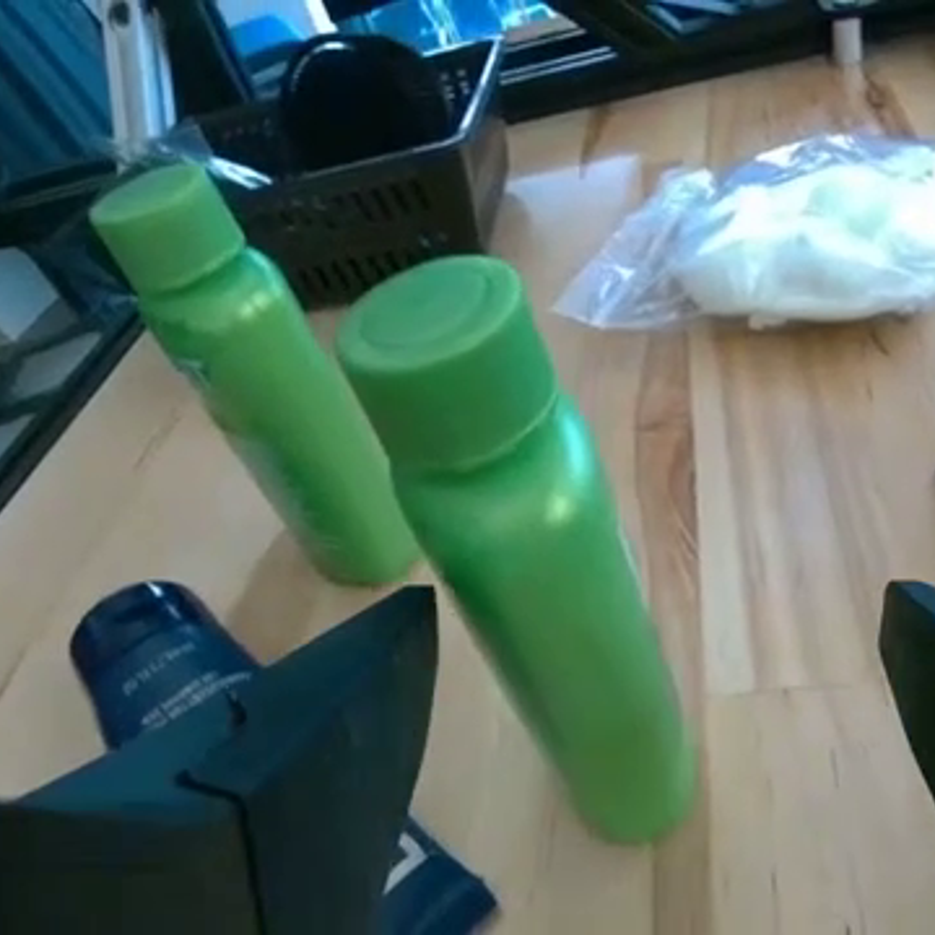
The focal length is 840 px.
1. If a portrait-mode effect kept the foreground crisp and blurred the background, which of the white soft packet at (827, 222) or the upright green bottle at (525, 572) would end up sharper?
the upright green bottle
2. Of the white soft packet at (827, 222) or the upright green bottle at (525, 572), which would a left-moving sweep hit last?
the upright green bottle
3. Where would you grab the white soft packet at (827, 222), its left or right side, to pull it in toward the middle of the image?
left
